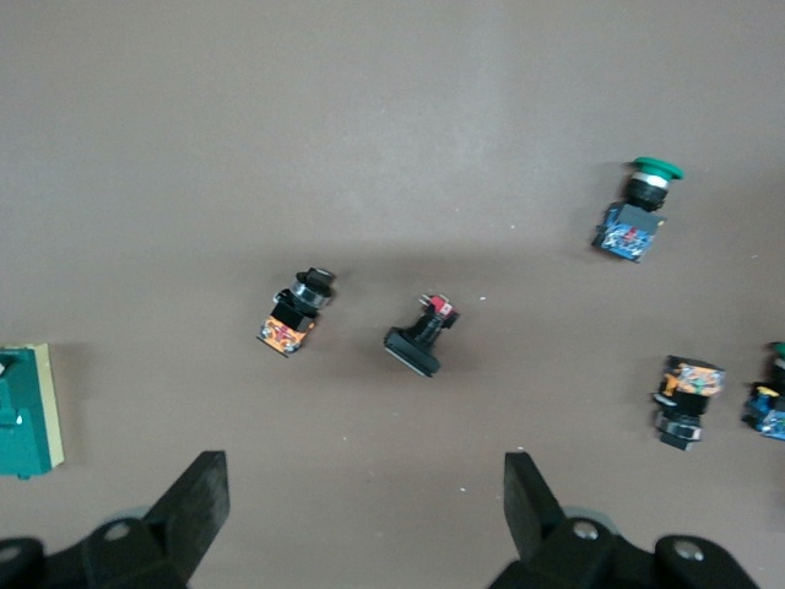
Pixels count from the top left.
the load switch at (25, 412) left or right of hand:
left
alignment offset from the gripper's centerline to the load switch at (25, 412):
32.1 centimetres left, 7.5 centimetres down
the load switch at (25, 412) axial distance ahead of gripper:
25.6 centimetres
